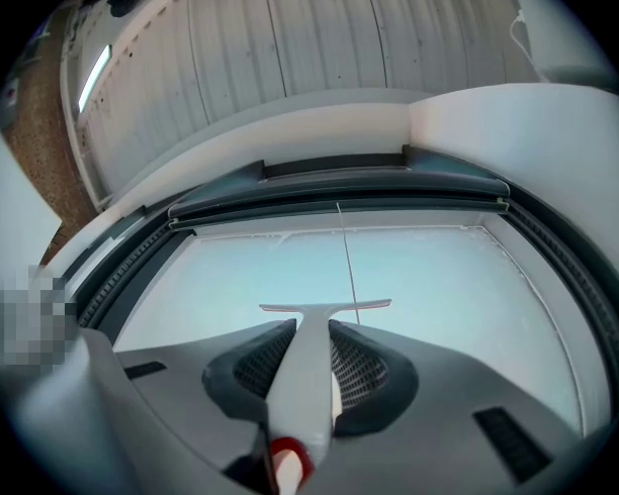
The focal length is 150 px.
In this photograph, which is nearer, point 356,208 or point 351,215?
point 356,208

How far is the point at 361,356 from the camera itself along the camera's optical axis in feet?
0.227

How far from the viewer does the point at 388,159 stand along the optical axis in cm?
76.2

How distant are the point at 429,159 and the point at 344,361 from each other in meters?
0.773

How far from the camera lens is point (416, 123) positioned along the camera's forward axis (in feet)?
1.866

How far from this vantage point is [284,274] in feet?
0.800

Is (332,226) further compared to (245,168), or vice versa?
(245,168)

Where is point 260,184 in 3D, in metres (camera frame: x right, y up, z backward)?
(-0.098, 0.126, -0.285)

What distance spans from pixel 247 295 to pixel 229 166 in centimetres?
110.0

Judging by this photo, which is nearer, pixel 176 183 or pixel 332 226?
pixel 332 226

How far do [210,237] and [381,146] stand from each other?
96.2 cm

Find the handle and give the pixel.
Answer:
(306,374)

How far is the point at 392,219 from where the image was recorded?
27.4cm

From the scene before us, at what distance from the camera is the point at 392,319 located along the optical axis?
0.483ft

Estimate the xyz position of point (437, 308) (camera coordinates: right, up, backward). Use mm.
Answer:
(160, -77, -150)

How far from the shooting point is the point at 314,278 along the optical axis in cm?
22.7

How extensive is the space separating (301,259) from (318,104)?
1.016m

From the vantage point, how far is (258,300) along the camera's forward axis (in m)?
0.212
